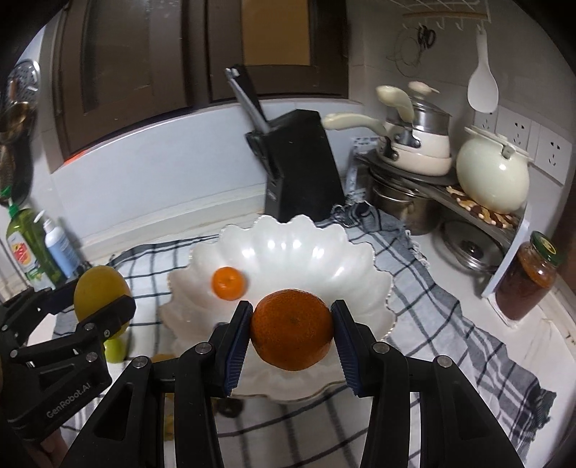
Q1. Estimate the orange's real width, not how big it looks in the image. (Unit: centimetres) No need to be exact. Leave out the unit.
A1. 4

Q2. Roughly how far is the white scalloped bowl at [324, 248] from the checked cloth at [450, 313] in the actual scene? (Unit: centimetres) No need to be exact. Leave out the unit.
A2. 23

Q3. Tell me which of the orange and the white scalloped bowl sits nearer to the lens.
A3. orange

Q4. Need the farther of the black knife block and the checked cloth from the camera.
A4. black knife block

